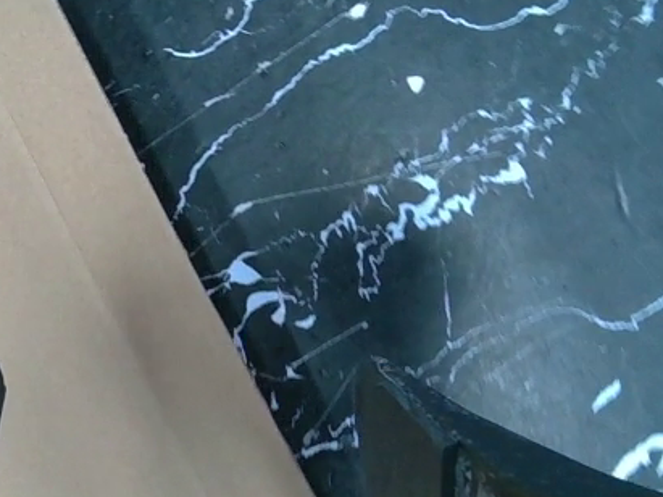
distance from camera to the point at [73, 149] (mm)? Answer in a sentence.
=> The z-distance from the camera to the point at [73, 149] is 204mm.
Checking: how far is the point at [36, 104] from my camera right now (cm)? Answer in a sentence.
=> Along the camera's viewing axis, the point at [36, 104] is 20.4cm out.
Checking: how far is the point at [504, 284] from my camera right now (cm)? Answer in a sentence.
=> From the lens, the point at [504, 284] is about 20.9cm away.
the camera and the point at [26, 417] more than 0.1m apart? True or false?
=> true
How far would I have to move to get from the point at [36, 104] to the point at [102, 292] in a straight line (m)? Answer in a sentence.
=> The Euclidean distance from the point at [36, 104] to the point at [102, 292] measures 0.061m.
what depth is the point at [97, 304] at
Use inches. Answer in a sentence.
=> The distance between the lens and the point at [97, 304] is 8.1in.
